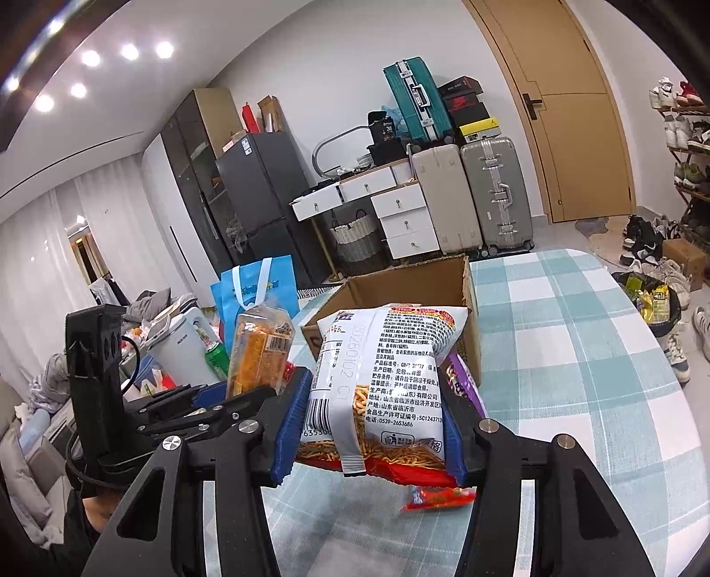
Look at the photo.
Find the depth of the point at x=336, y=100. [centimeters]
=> roughly 196 centimeters
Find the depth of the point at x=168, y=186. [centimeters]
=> roughly 257 centimeters
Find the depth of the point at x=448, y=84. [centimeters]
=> roughly 142 centimeters
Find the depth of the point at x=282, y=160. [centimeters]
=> roughly 218 centimeters
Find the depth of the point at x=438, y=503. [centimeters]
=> roughly 17 centimeters
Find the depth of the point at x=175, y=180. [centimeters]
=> roughly 247 centimeters
